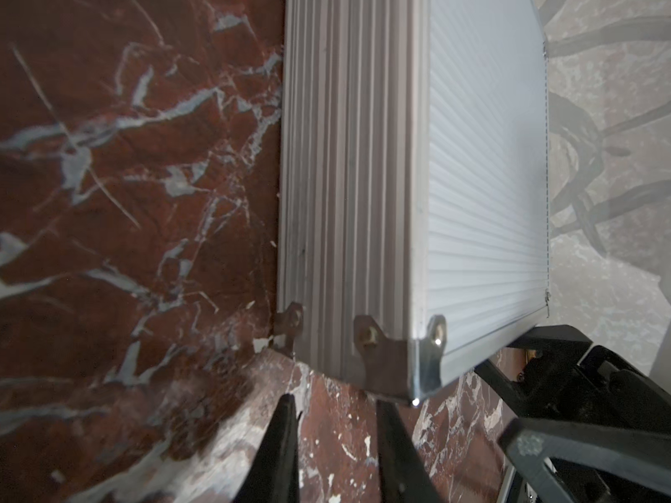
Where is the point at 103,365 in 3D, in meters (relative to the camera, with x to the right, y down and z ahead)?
(-0.061, 0.028, 0.079)

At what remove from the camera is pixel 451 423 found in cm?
22.4

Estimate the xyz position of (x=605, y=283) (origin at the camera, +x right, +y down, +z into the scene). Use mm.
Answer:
(418, 46, 410)

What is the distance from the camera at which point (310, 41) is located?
0.344 ft

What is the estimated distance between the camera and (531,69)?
0.18 meters

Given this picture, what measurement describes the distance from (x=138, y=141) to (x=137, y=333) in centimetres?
5.2

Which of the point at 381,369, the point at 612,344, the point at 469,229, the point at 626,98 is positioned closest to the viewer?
the point at 381,369

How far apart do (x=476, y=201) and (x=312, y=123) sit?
0.216 feet

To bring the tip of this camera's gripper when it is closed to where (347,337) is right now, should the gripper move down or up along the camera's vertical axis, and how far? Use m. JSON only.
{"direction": "up", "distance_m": 0.027}

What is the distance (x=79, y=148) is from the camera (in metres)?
0.08

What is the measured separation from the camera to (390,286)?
0.240 feet

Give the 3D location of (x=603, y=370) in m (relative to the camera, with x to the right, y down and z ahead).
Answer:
(0.169, 0.070, 0.167)

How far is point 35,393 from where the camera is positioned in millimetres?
71

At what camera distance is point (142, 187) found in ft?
0.28

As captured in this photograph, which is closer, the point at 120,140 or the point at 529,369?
the point at 120,140

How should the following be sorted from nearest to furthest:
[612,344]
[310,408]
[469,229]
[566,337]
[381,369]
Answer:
[381,369] → [469,229] → [310,408] → [566,337] → [612,344]

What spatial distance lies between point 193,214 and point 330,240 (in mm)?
45

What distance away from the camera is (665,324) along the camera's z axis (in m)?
0.37

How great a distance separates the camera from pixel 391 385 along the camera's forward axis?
0.07 metres

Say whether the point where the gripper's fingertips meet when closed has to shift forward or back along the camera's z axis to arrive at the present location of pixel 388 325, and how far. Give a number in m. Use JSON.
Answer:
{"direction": "back", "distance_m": 0.023}

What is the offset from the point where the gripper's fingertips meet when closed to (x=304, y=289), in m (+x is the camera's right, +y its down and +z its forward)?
(-0.017, -0.038, 0.003)

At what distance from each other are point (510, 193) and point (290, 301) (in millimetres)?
121

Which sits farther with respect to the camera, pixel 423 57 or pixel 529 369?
pixel 529 369

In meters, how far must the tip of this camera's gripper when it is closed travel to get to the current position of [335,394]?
0.04

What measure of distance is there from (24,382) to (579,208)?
0.57 m

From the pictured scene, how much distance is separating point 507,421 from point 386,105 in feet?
0.29

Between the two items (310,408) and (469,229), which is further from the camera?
(310,408)
